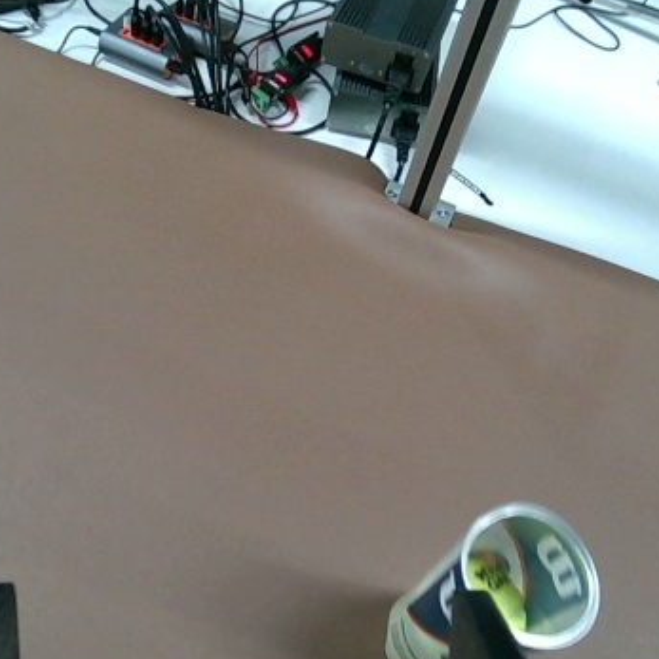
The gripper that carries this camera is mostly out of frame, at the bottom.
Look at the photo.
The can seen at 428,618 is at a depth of 459 millimetres.
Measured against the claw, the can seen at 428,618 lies right.
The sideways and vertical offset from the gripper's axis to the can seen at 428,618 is 102 millimetres to the right and 130 millimetres down.
